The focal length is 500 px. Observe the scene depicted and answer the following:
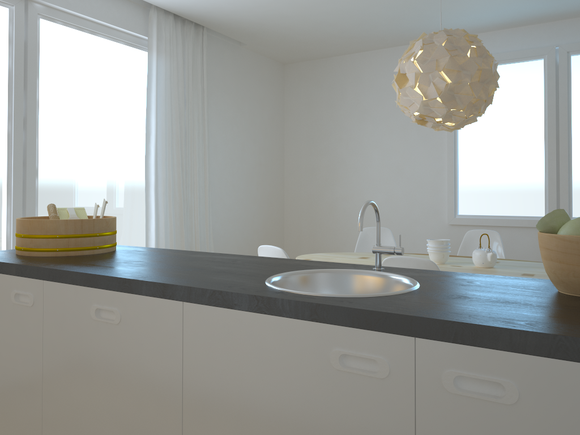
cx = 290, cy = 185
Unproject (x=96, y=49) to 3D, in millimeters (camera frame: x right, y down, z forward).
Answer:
(-1460, -1029, 3784)

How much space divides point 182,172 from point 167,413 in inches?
123

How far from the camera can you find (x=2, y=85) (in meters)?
3.19

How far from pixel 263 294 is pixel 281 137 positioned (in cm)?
470

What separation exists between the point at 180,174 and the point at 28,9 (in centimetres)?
163

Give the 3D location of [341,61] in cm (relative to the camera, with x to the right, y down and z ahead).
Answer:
(56, -136, 548)

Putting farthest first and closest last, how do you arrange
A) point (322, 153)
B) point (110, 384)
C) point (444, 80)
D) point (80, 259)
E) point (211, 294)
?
1. point (322, 153)
2. point (444, 80)
3. point (80, 259)
4. point (110, 384)
5. point (211, 294)

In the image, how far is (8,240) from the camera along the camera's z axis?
319 cm

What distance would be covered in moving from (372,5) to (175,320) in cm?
342

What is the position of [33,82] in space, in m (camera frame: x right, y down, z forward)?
(-1.70, -0.68, 3.33)

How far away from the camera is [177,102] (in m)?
4.25

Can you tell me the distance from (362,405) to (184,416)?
0.50 metres

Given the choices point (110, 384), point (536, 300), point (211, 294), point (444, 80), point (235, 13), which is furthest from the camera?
point (235, 13)

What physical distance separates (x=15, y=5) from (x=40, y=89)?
540 millimetres

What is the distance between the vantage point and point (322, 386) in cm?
106

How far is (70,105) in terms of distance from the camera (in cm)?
359

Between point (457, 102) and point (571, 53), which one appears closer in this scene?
point (457, 102)

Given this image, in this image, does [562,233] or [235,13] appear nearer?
[562,233]

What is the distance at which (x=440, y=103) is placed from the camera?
9.64 feet

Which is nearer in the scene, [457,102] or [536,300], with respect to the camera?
[536,300]

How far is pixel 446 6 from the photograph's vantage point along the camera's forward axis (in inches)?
159

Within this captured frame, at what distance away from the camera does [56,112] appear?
138 inches

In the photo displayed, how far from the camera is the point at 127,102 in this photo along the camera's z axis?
159 inches
